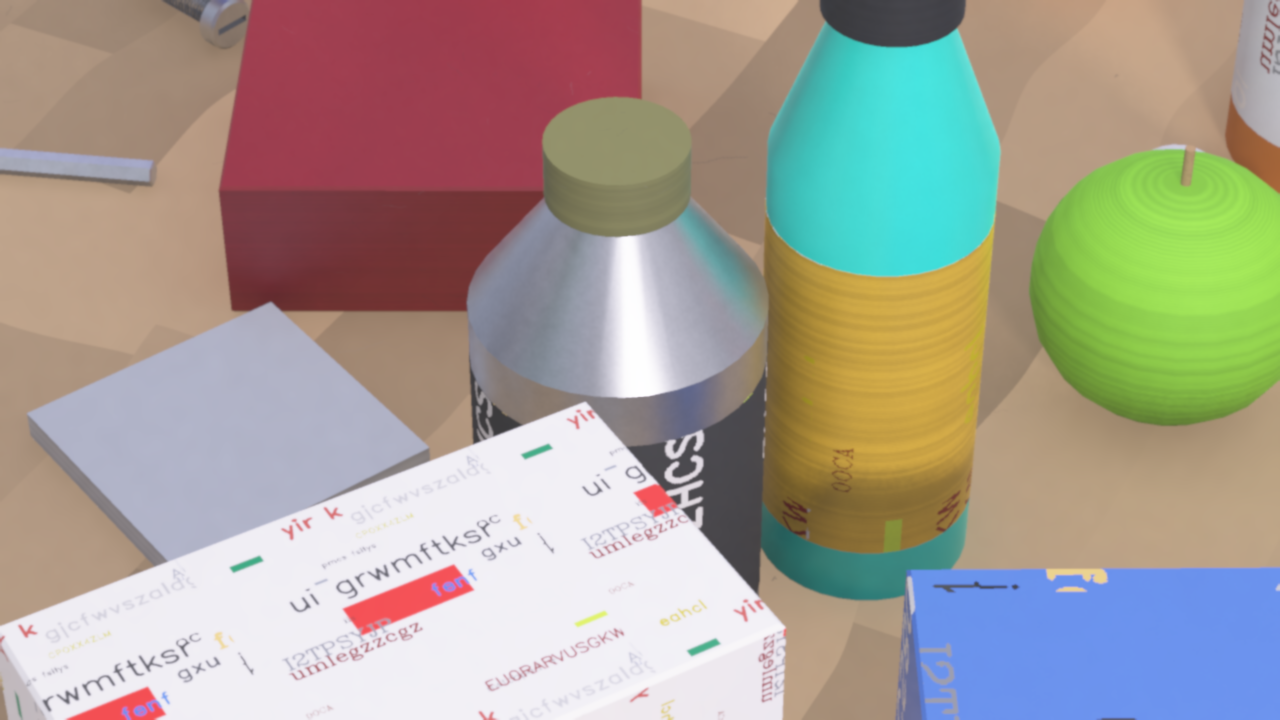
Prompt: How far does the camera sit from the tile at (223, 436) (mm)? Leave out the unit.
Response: 760

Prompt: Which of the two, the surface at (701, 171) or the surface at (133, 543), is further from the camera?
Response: surface at (701, 171)

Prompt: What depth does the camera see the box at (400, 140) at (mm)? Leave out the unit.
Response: 797

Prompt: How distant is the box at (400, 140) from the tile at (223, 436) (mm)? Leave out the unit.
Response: 91

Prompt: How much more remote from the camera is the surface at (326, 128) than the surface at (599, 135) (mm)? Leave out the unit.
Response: 163

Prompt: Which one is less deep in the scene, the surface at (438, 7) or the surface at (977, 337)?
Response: surface at (977, 337)

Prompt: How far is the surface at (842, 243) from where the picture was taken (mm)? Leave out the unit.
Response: 663

